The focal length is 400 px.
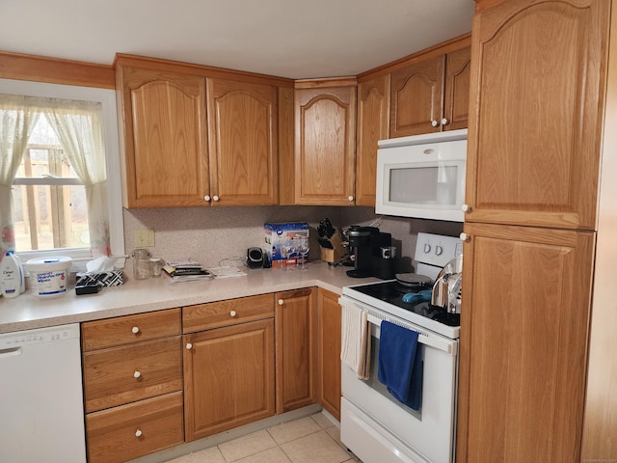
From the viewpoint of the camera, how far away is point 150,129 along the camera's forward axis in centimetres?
218

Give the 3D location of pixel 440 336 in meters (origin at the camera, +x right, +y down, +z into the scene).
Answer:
(0.51, 0.41, 1.56)

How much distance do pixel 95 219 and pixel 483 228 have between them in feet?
6.91

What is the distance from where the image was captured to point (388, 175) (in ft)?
6.81

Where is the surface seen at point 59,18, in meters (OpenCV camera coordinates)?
(-1.01, -0.87, 1.63)

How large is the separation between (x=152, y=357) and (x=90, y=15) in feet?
5.05

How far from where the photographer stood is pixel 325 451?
2182 millimetres

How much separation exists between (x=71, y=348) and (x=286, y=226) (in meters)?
1.44

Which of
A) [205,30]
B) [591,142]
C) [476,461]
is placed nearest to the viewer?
[591,142]

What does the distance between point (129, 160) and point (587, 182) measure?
6.70 ft

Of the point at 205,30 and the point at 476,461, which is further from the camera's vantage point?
the point at 205,30

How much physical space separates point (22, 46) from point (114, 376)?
5.45 feet

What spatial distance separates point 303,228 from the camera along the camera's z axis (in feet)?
9.20

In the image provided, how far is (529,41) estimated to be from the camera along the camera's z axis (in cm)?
125

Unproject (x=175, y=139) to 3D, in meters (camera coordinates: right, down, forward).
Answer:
(-0.74, -0.52, 2.25)

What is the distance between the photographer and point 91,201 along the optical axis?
7.74 feet

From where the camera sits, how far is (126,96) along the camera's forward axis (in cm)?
212

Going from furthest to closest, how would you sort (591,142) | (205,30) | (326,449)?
(326,449) > (205,30) > (591,142)

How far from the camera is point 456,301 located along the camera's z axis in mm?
1640

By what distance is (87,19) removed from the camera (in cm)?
165

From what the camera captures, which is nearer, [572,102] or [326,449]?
[572,102]

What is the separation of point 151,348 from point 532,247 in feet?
5.66

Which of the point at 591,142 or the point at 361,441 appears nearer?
the point at 591,142
